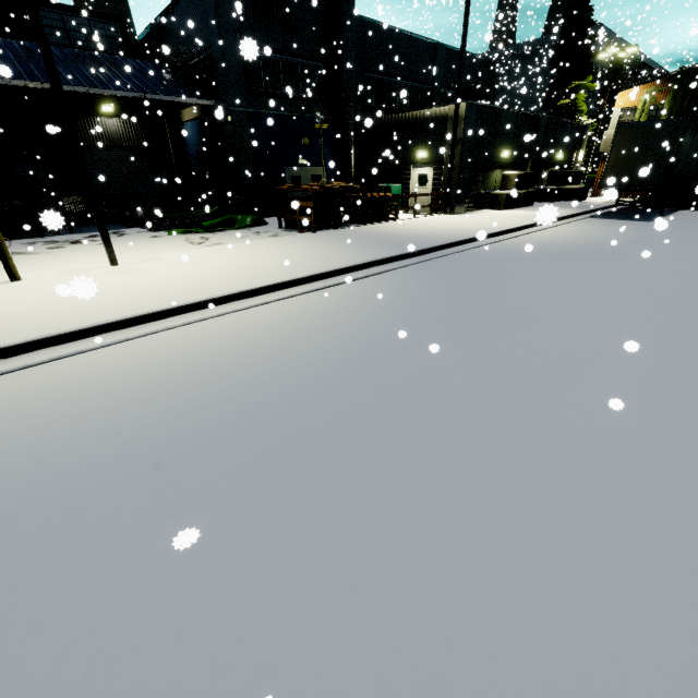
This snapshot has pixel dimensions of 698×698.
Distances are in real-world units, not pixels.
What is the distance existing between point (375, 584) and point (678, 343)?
6.01 metres

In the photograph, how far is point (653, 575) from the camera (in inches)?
91.9

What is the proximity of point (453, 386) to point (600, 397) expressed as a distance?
1689 millimetres

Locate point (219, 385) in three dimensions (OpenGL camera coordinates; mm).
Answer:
(-1666, -471, -4500)

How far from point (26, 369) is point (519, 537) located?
21.1 ft

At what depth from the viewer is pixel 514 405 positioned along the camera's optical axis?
13.2ft

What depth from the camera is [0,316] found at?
6.14m

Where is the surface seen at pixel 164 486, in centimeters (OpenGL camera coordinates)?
(-162, -121, -305)

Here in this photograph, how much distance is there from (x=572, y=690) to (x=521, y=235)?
15.0m

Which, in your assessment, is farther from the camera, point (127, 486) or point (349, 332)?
point (349, 332)

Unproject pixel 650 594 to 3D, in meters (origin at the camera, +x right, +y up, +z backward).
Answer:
(1.93, -1.57, -2.23)

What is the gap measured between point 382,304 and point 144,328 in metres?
4.38

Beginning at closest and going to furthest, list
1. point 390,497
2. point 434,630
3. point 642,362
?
point 434,630 → point 390,497 → point 642,362

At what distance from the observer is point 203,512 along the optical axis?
2.83 metres

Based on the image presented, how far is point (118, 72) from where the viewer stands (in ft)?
55.9

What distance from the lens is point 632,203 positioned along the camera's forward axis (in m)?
27.5

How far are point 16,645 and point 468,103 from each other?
68.8 feet

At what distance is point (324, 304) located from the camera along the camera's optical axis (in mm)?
7191

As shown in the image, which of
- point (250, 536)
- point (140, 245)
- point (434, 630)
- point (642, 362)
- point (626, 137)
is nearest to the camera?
point (434, 630)

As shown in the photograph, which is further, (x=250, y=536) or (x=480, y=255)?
(x=480, y=255)

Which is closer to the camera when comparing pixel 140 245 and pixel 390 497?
pixel 390 497

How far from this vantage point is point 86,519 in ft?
9.12

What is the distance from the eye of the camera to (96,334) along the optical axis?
5.77m
